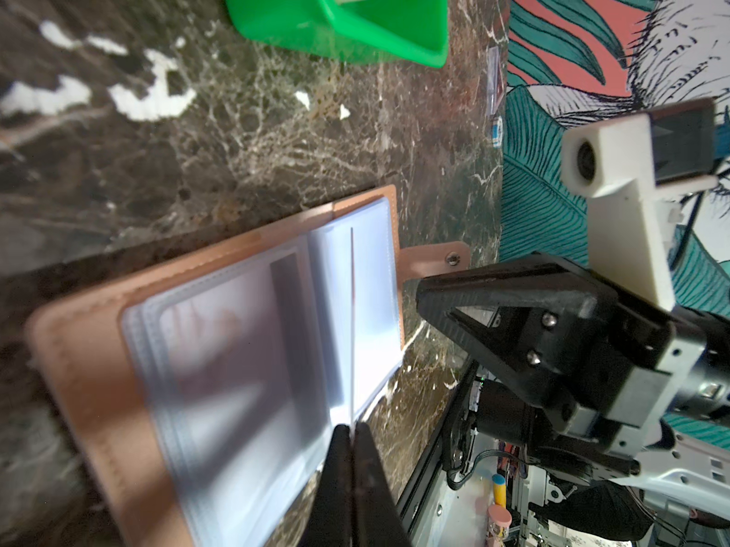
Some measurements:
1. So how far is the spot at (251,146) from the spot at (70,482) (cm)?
9.6
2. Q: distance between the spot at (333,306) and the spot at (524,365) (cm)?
10.9
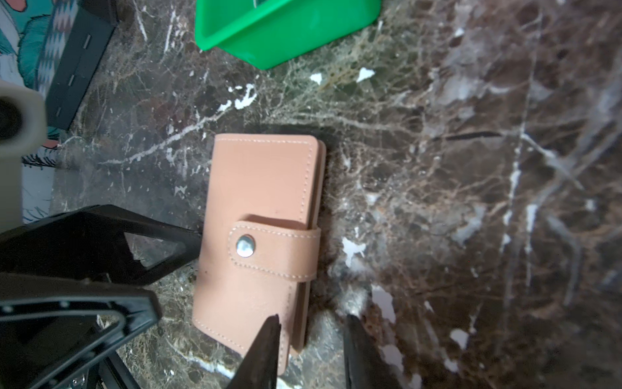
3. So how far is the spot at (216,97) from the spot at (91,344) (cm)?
15.4
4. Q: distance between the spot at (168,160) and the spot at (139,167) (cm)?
6.2
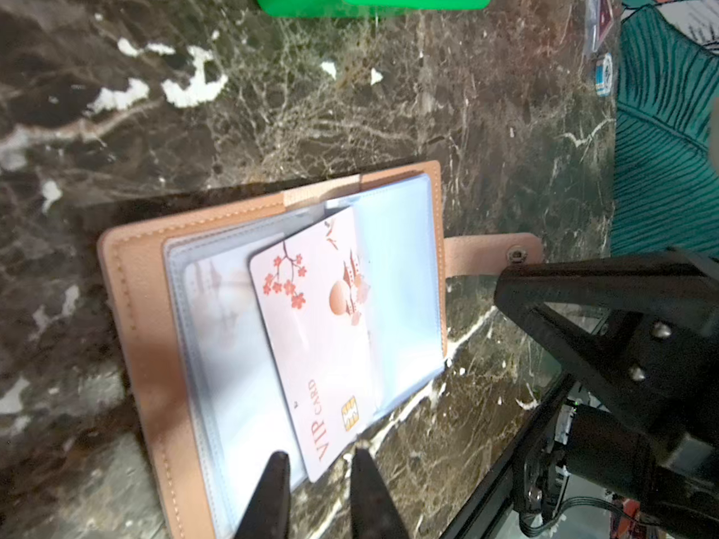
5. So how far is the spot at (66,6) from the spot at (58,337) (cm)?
7.5
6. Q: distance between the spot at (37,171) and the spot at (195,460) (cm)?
8.5
